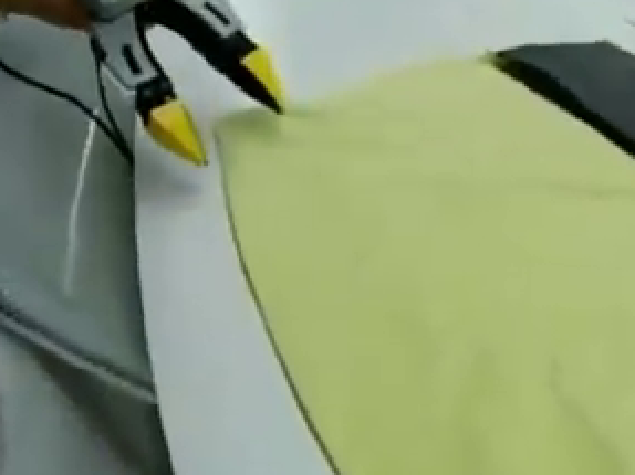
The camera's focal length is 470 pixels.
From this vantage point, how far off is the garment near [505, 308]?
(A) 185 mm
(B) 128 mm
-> A
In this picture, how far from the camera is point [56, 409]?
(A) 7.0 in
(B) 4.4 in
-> A
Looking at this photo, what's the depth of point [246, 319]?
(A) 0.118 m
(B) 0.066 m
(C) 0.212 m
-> C
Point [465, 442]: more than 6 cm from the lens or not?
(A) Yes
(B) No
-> A
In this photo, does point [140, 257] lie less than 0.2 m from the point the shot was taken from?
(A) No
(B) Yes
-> A
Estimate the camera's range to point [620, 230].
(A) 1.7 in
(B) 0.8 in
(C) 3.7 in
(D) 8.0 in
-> D
